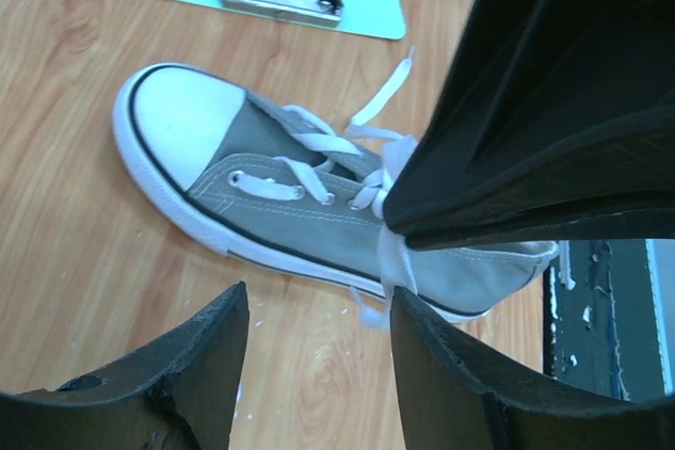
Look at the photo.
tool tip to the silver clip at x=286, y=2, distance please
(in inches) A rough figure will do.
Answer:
11 inches
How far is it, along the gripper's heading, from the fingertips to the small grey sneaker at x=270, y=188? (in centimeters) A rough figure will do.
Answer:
9 centimeters
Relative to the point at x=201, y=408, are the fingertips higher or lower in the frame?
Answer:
higher
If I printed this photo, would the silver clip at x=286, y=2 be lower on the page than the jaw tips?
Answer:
no
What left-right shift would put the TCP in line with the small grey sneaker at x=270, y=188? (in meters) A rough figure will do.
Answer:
left: 0.03 meters
